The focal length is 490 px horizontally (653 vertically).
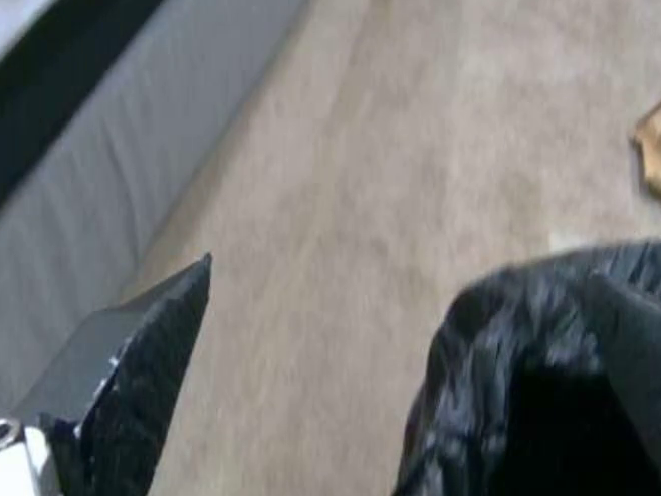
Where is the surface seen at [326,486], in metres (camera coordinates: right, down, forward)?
(-0.003, 0.174, 0.469)

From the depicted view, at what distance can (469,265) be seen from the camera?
61.2cm

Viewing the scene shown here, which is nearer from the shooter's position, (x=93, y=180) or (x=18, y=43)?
(x=18, y=43)

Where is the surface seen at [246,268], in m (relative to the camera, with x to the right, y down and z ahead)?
(-0.104, 0.020, 0.627)

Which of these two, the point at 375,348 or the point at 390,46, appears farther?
the point at 390,46

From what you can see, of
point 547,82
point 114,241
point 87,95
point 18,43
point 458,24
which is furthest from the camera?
point 458,24

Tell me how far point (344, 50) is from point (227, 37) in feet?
0.808

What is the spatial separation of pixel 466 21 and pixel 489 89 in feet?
0.594

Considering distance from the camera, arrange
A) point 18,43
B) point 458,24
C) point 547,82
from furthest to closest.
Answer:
1. point 458,24
2. point 547,82
3. point 18,43

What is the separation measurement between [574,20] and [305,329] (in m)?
0.740

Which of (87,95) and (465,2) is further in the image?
(465,2)

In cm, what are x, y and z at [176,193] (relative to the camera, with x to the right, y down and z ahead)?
(-20.3, -5.3, 67.3)

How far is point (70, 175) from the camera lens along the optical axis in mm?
488

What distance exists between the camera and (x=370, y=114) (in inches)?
31.28

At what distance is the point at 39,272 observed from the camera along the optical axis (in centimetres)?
46.8

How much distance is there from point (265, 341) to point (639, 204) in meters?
0.529

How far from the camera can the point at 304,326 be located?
1.882ft

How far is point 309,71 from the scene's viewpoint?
2.853 feet

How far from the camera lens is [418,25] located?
947 millimetres

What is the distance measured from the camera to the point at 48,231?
0.472 metres

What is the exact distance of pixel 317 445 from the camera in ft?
1.615

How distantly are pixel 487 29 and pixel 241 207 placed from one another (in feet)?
1.812

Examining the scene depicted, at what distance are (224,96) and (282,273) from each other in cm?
25.5
